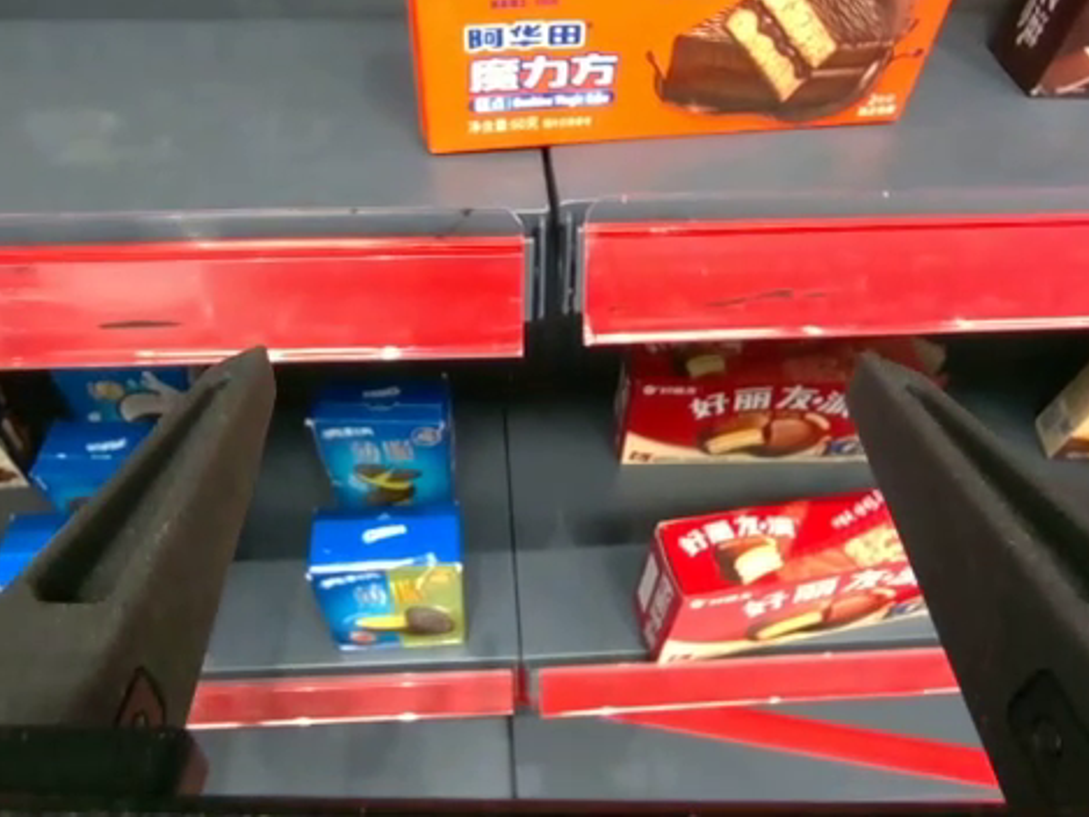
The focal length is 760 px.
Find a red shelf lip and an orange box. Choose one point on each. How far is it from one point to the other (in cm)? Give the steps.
Red shelf lip: pixel (874, 275), depth ≈ 25.7 cm
Orange box: pixel (558, 61), depth ≈ 24.5 cm
Offset across the image ≈ 12.7 cm
Depth offset = 25.7 - 24.5 = 1.2 cm
Straight-line distance = √(offset across the image² + depth offset²) = √(12.7² + 1.2²) = 12.8 cm
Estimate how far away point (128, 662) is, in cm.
7.5
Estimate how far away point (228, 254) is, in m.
0.241
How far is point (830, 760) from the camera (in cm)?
82.7
